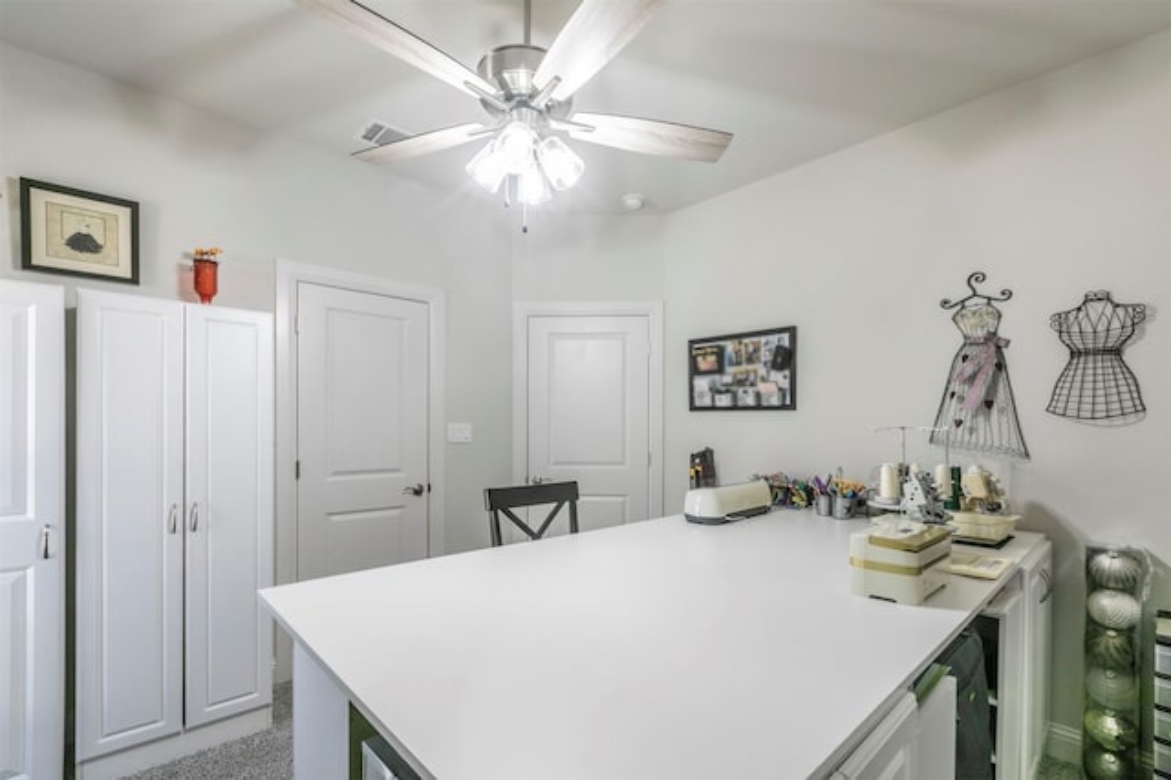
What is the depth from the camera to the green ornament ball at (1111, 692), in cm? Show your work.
Edge pixels: (1085, 689), (1136, 689)
Actual size across the view ≈ 16.5 cm
Size in pixels = 1136 - 1085 = 51 px
Focal length ≈ 550 px
Depth = focal length * actual size / size in pixels = 550 * 16.5 / 51 = 177.9 cm
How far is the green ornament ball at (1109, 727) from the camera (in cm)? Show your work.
Edge pixels: (1083, 730), (1136, 730)
Actual size across the view ≈ 17.2 cm
Size in pixels = 1136 - 1083 = 53 px
Depth = focal length * actual size / size in pixels = 550 * 17.2 / 53 = 178.5 cm
